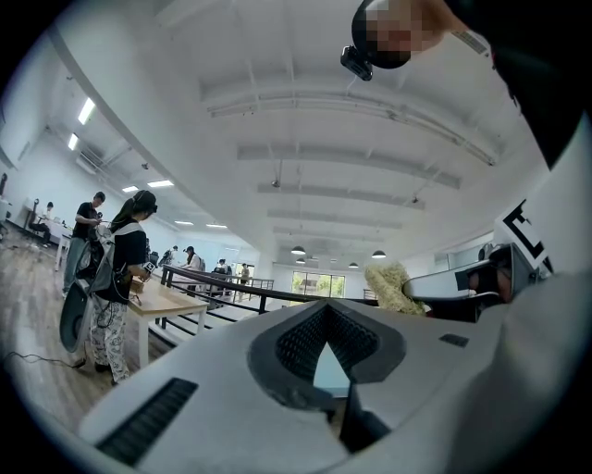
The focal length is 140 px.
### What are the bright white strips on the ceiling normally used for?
Lighting the room

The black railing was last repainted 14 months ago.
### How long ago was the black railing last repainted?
The black railing was last repainted 14 months ago.

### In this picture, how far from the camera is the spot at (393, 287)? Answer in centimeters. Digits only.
14

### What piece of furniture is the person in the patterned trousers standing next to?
They are standing next to a table with a light wood-coloured top.

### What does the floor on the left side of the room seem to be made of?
Wood or wood-look planks

